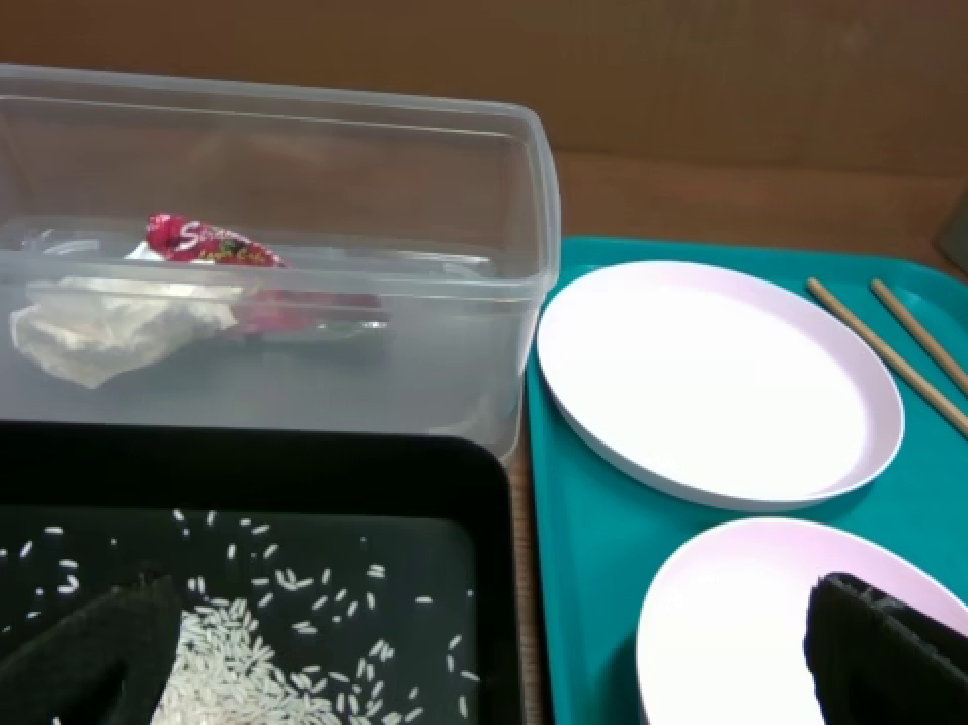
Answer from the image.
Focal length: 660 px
Compute the distance along the gripper's forward axis from the finger tips to the white tissue. A rough figure will do. Say it as you would aloud.
seventeen centimetres
How far forward, along the gripper's axis, is the small plate seen at (721, 387) from the tips of the jaws? A rough figure will do. Say it as you would aloud.
twenty-four centimetres
Please say distance from gripper finger tip until the crinkled red snack wrapper seen at (185, 242). A rough figure will do. Say it as you would aloud.
thirty centimetres
I need the approach-axis distance from the fingertips to the black tray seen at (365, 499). A rough figure will do. Say it as you would aloud.
fifteen centimetres
